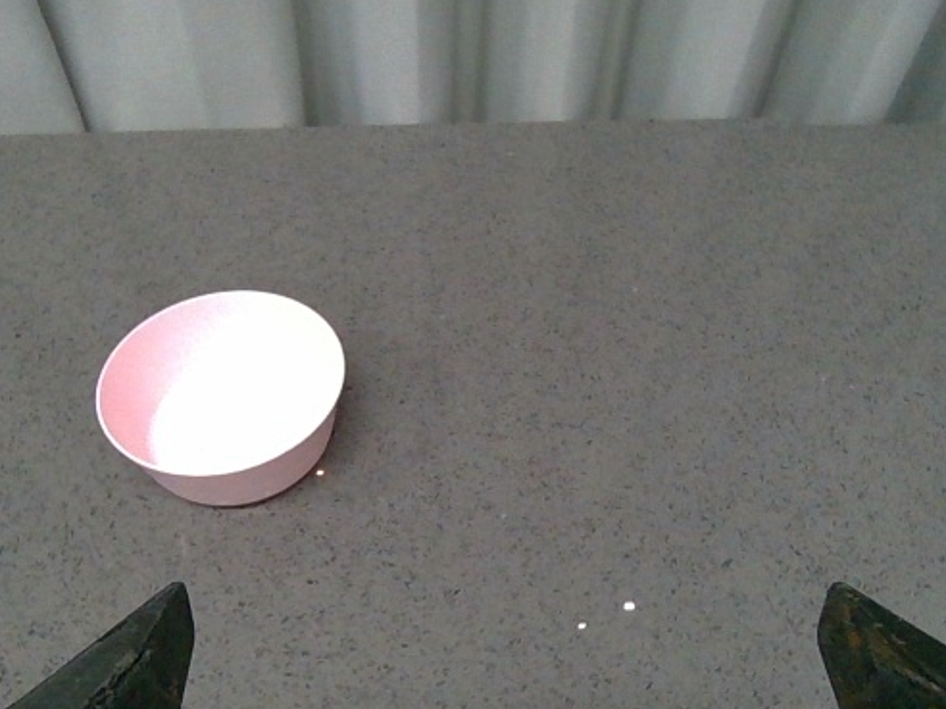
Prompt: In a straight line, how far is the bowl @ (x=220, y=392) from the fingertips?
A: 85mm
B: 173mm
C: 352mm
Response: C

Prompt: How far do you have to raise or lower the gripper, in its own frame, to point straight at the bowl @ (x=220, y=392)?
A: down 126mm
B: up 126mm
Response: A

